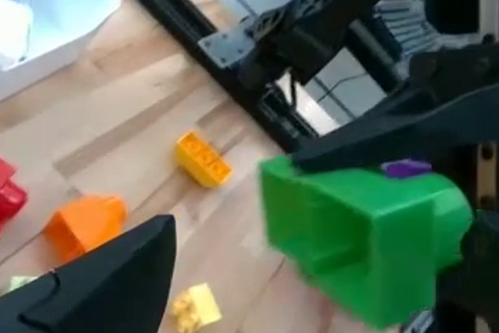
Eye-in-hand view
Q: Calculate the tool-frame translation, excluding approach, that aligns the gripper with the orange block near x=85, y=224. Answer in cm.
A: 15.5 cm left, 11.2 cm down
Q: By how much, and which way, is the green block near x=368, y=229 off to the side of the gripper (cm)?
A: 1.1 cm right
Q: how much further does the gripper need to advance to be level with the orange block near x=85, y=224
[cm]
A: approximately 20.4 cm
